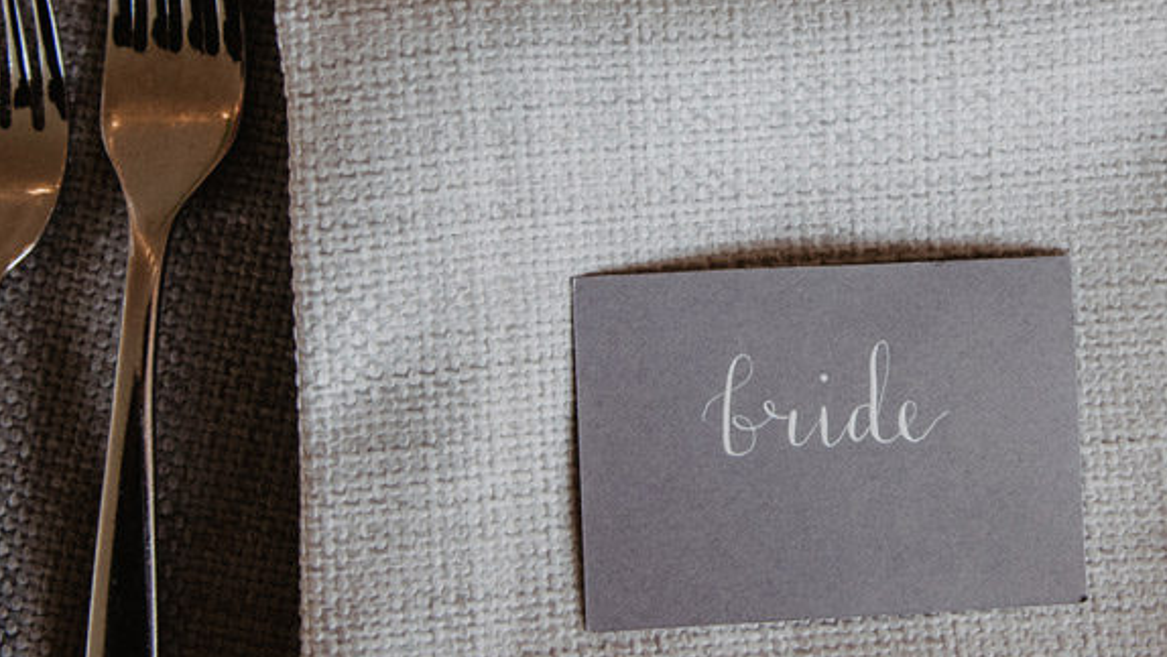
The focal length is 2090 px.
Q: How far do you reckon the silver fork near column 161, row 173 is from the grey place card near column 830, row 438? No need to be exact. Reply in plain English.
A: It's about 13 centimetres.
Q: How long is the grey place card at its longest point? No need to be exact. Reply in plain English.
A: Approximately 9 centimetres.
